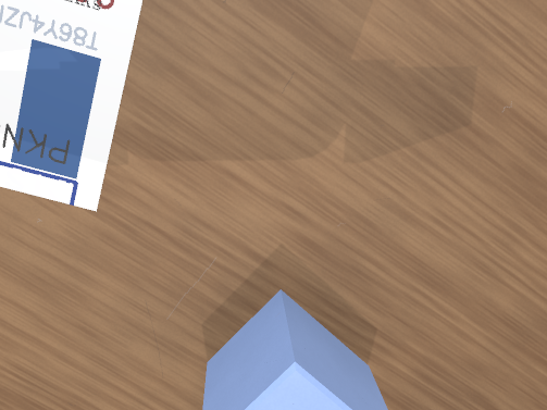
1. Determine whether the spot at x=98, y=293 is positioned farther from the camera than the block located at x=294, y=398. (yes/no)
yes
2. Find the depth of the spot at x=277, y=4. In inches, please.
7.2 in, roughly.
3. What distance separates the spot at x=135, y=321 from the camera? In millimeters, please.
About 210 mm from the camera.
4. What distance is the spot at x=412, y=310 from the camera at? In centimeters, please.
Its depth is about 21.6 cm.
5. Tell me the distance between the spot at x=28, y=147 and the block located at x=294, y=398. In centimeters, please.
12.5 cm or so.
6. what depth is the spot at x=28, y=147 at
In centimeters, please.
Its depth is about 19.0 cm.
